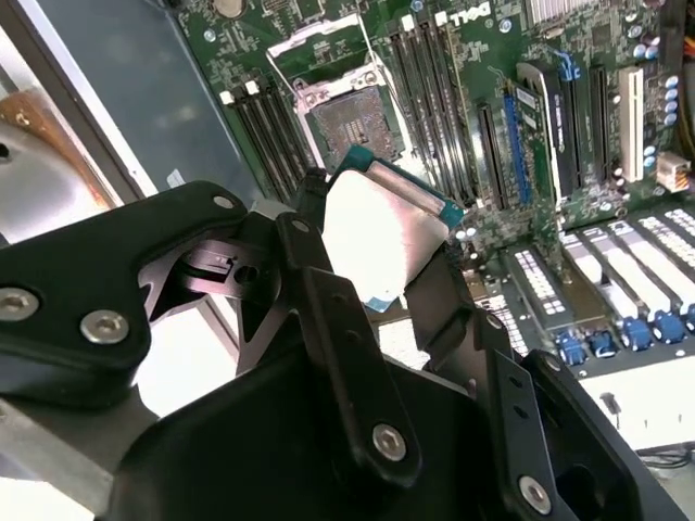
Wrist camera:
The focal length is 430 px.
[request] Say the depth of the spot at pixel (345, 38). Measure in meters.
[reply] Around 0.299 m.
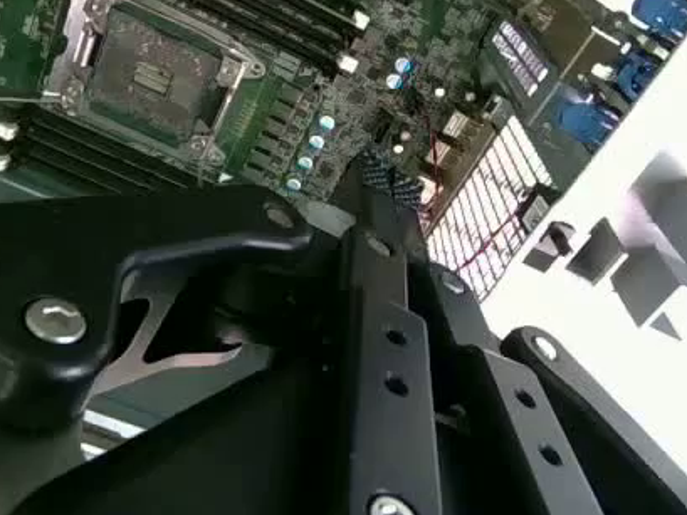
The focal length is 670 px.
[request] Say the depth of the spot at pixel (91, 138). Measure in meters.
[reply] Around 0.360 m.
